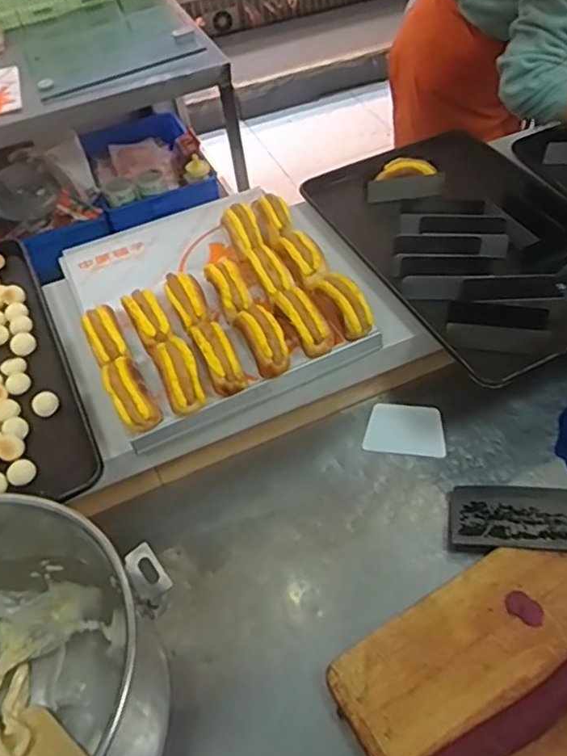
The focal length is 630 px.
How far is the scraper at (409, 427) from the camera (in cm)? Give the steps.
Opposite edges: (363, 439), (446, 448)
Real size ≈ 13.8 cm
Size in the image = sqrt((446 - 363)^2 + (448 - 439)^2) = 83 px
Depth = focal length * real size / size in the image = 630 * 13.8 / 83 = 104.7 cm
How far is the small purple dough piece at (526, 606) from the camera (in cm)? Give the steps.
Opposite edges: (505, 596), (543, 621)
Real size ≈ 5.9 cm
Size in the image = sqrt((543 - 505)^2 + (621 - 596)^2) = 45 px
Depth = focal length * real size / size in the image = 630 * 5.9 / 45 = 82.6 cm
